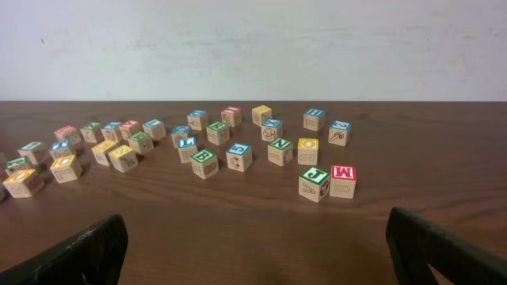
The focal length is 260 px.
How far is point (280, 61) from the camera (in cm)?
57.7
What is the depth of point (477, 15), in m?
0.471
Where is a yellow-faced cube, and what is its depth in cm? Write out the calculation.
Position in the image: (66, 166)
Opposite edges: (63, 157), (69, 181)
Size in the image = √((69 - 63)² + (181 - 157)²) = 25 px
Physical size ≈ 3.9 cm
Distance from the camera = focal length · physical size / size in the image = 260 · 3.9 / 25 = 40.6 cm
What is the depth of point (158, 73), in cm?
64.8
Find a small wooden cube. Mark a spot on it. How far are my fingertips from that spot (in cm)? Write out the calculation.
Where the fingertips would meet: at (250, 235), depth ≈ 9.5 cm
Small wooden cube: at (314, 178), depth ≈ 32.5 cm
Forward = object depth - fingertip depth = 32.5 - 9.5 = 23.0 cm
Right of the fingertips ≈ 8.0 cm
Down from the fingertips ≈ 1.2 cm
Total distance = √(forward² + right² + down²) = √(23.0² + 8.0² + 1.2²) = 24.4 cm
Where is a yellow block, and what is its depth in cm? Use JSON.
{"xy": [309, 143], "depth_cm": 39.4}
